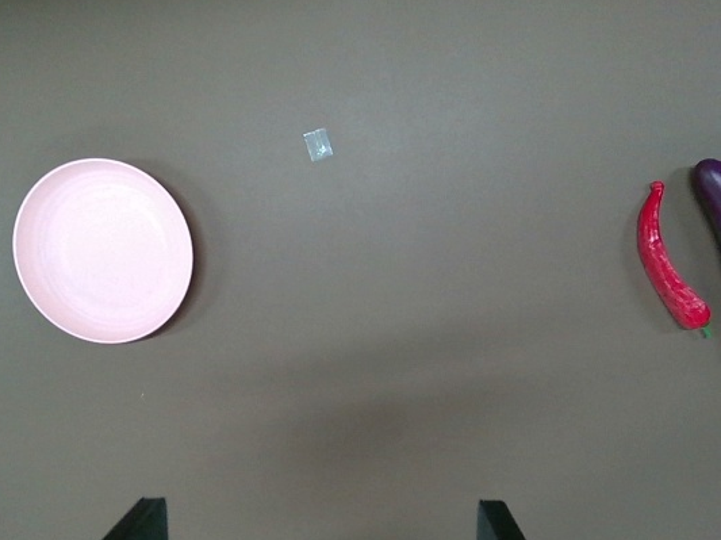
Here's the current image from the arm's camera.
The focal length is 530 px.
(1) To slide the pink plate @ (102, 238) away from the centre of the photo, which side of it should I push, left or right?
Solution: right
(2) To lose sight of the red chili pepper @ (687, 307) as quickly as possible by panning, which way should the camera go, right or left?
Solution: left
